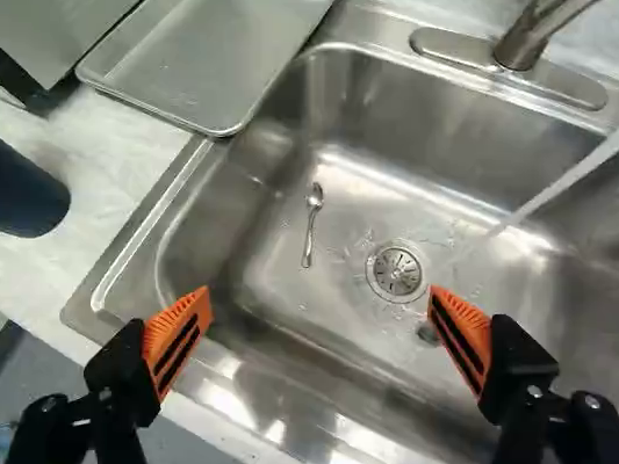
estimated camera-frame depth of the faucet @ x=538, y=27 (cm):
28.5
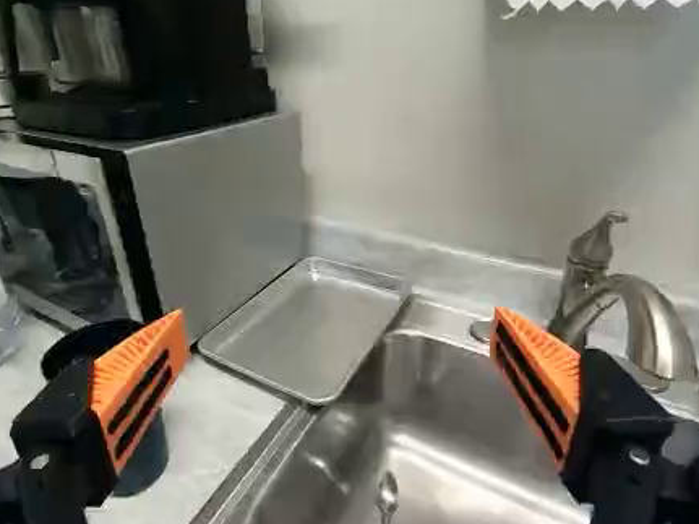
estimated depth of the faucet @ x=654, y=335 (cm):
35.4
